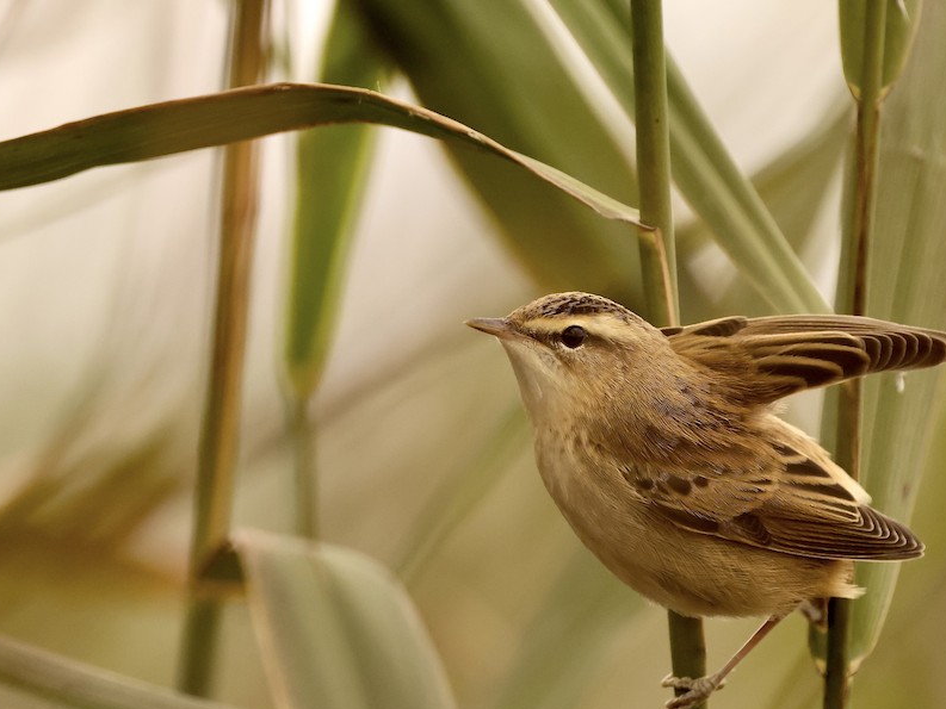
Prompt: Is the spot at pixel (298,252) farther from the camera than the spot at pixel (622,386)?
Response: Yes

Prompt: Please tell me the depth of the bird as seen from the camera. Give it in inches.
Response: ~10.1 inches

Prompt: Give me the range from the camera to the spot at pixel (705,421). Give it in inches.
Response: ~10.1 inches

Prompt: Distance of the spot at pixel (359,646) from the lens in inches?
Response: ~11.3 inches

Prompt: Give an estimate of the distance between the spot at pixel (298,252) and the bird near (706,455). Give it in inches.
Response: ~4.3 inches

